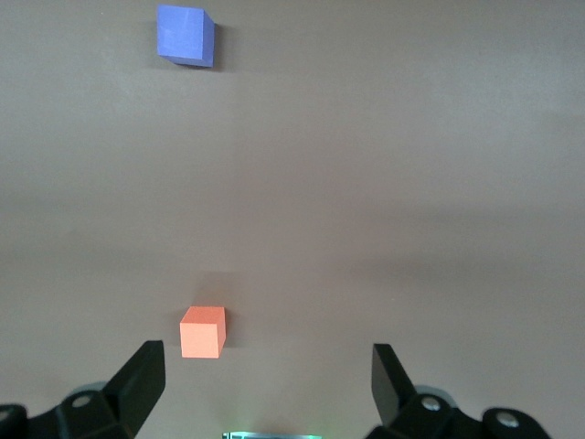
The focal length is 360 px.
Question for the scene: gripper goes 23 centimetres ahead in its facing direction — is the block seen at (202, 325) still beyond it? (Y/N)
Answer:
Y
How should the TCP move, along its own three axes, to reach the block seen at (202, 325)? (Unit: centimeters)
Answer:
left: 13.3 centimetres, then down: 15.2 centimetres, then forward: 38.5 centimetres
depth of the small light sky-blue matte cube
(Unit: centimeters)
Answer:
45.5 centimetres
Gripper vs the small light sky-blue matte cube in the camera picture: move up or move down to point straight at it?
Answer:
up
